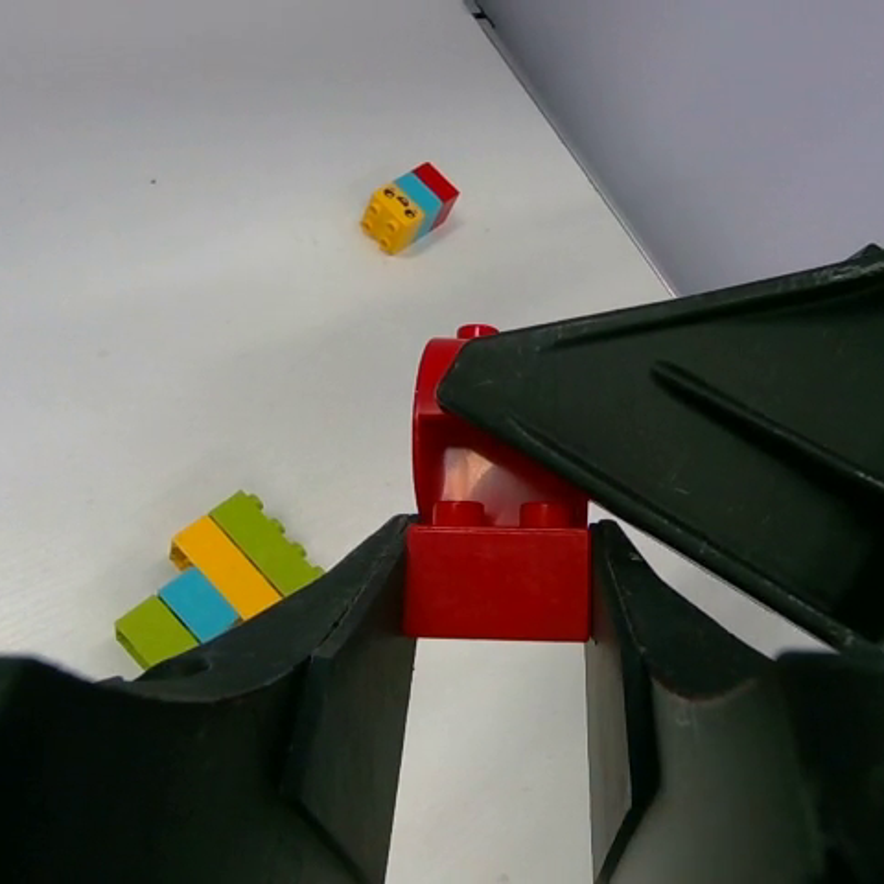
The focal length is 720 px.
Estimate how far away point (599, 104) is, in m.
0.641
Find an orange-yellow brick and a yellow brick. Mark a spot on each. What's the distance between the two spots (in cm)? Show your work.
Orange-yellow brick: at (203, 547), depth ≈ 32.4 cm
Yellow brick: at (391, 220), depth ≈ 46.1 cm
Difference across the image ≈ 20.2 cm
Depth difference = 46.1 - 32.4 = 13.7 cm
Distance = sqrt(difference across the image^2 + depth difference^2) = sqrt(20.2^2 + 13.7^2) = 24.4 cm
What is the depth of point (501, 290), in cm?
51.6
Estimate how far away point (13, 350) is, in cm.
35.1
